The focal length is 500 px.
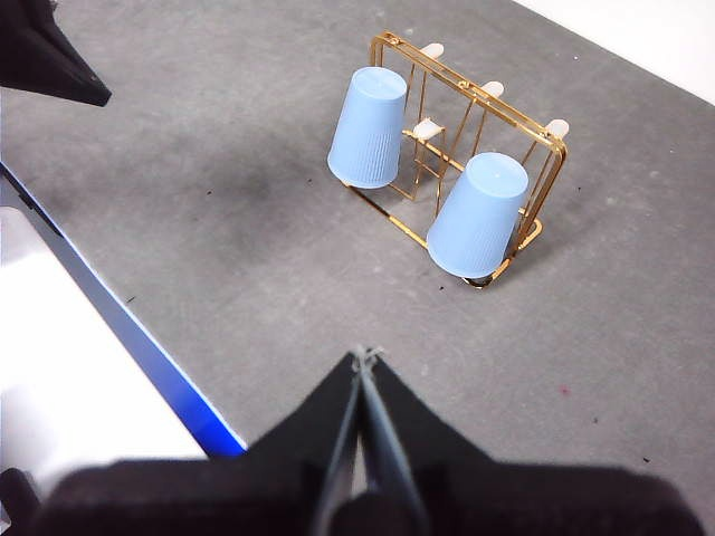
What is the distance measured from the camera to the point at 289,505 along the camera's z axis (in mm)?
53

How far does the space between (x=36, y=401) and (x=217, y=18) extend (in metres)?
0.598

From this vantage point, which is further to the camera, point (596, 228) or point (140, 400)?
point (596, 228)

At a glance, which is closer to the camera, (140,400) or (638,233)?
(140,400)

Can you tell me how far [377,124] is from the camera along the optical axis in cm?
48.5

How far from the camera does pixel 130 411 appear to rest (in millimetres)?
463

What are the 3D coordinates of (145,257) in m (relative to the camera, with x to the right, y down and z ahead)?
(-0.238, -0.010, 0.545)

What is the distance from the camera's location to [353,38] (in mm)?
770

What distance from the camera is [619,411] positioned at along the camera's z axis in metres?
0.485

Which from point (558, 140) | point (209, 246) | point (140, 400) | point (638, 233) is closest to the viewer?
point (558, 140)

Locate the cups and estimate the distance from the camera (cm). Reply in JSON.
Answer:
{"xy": [368, 125], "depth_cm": 48.6}

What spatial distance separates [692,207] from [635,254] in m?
0.117

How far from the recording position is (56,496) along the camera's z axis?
2.07 inches

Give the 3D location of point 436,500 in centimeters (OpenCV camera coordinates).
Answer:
(0.9, 2.9, 6.2)

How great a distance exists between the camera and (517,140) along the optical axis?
26.42 inches

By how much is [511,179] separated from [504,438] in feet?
0.776

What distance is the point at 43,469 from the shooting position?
1.415 feet

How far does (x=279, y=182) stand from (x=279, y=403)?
27.1 centimetres
